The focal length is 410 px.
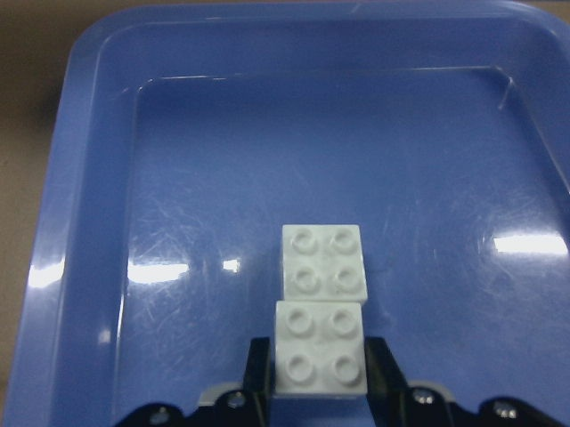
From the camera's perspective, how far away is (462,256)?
0.623 feet

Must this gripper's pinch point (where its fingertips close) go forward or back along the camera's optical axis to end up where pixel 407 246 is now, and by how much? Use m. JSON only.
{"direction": "forward", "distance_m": 0.031}

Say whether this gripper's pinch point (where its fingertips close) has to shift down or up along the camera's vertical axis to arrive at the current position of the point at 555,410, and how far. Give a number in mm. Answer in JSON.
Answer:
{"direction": "down", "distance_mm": 19}

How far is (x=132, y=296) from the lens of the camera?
0.173 meters

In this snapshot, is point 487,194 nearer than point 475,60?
Yes

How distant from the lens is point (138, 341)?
165mm

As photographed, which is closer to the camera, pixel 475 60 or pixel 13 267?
pixel 13 267

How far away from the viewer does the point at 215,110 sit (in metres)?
0.224

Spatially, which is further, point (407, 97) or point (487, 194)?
point (407, 97)

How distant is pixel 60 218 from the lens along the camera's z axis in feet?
0.513

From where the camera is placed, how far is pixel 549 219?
20.1 cm

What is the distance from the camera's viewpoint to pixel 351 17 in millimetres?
222

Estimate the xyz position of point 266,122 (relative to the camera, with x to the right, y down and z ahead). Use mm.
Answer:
(-11, -49, 222)

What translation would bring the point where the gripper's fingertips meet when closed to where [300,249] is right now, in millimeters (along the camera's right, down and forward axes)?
(-6, -43, 3)

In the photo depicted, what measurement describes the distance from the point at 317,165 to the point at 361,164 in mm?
23

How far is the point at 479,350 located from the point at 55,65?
0.263 meters

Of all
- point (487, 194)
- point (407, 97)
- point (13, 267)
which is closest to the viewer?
point (13, 267)

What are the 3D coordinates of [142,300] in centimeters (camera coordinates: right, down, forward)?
(-6.0, 3.6, 17.3)

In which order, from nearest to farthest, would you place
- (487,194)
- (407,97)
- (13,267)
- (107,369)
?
1. (107,369)
2. (13,267)
3. (487,194)
4. (407,97)

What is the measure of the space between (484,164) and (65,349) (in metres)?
0.206

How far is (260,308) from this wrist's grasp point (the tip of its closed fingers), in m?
0.032

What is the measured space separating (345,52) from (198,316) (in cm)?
16.4

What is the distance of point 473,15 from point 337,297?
180 mm

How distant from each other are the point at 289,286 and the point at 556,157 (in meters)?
0.163

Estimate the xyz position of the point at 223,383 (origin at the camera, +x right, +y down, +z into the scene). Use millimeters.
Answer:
(-24, 65, 158)

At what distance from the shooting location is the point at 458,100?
236 mm

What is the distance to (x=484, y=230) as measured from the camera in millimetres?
197
